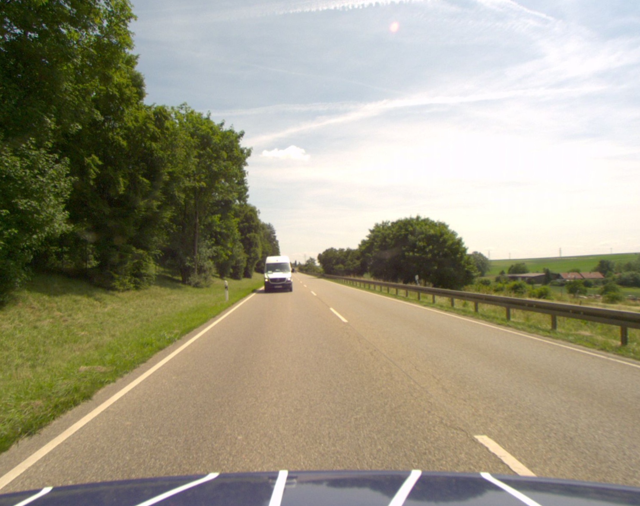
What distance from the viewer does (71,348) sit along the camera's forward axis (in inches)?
356

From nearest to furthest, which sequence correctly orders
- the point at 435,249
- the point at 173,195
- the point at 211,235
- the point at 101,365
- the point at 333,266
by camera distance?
1. the point at 101,365
2. the point at 173,195
3. the point at 211,235
4. the point at 435,249
5. the point at 333,266

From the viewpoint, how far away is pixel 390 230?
61080 mm

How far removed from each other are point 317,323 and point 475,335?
4.31m

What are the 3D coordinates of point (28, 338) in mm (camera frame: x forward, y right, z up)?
(9491, -7593, -2236)

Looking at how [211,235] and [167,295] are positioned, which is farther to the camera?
[211,235]

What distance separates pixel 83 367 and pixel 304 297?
15.6 metres

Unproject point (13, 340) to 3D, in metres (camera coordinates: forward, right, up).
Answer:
(9.07, -7.66, -2.18)

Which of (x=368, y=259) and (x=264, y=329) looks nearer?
(x=264, y=329)

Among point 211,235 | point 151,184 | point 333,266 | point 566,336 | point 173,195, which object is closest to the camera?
point 566,336

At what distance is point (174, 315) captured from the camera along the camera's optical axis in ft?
48.7

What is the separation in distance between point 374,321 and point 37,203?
11.3 meters

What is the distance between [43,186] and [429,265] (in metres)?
41.3

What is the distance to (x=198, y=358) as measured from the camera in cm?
739

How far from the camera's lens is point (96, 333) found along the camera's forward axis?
11.1 meters

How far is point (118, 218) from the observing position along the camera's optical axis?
19377 millimetres

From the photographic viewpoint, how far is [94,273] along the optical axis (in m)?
25.8

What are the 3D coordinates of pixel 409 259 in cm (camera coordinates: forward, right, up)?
(4935, 1080, -87)

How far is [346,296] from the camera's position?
77.3ft

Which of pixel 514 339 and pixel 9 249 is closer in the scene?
pixel 514 339

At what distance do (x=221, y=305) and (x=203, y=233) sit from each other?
23912mm

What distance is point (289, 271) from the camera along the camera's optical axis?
30202 millimetres

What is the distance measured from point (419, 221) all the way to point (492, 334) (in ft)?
146
